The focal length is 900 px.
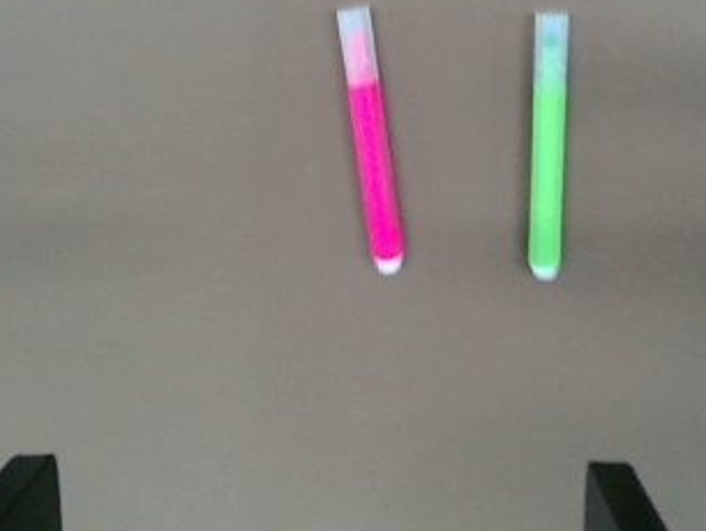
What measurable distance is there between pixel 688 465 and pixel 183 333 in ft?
0.94

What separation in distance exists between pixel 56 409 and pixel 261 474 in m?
0.12

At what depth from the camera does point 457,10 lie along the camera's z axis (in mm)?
407

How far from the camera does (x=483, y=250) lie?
1.495 ft

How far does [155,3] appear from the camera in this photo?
41.4 centimetres

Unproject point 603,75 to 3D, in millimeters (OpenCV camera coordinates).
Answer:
(120, -91, 416)

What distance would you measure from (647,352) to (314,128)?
0.693 ft

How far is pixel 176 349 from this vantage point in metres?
0.49

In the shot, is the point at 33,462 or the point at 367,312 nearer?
the point at 33,462

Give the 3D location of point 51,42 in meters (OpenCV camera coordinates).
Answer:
(-0.144, -0.107, 0.424)

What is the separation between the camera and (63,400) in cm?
50.4

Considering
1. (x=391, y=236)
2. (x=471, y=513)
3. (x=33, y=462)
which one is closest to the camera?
(x=33, y=462)

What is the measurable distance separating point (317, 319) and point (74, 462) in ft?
0.54

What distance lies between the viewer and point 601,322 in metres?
0.47

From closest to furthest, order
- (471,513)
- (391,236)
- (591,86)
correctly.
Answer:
(591,86)
(391,236)
(471,513)

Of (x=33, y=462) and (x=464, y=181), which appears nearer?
(x=33, y=462)

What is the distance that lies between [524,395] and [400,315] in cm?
8.2

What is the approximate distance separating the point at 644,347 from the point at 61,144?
0.32m

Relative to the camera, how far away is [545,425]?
0.49 metres

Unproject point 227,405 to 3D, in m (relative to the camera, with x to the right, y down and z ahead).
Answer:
(-0.068, 0.074, 0.500)

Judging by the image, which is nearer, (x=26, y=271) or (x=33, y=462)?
(x=33, y=462)

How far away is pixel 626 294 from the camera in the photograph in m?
0.46

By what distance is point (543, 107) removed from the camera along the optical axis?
0.41 meters
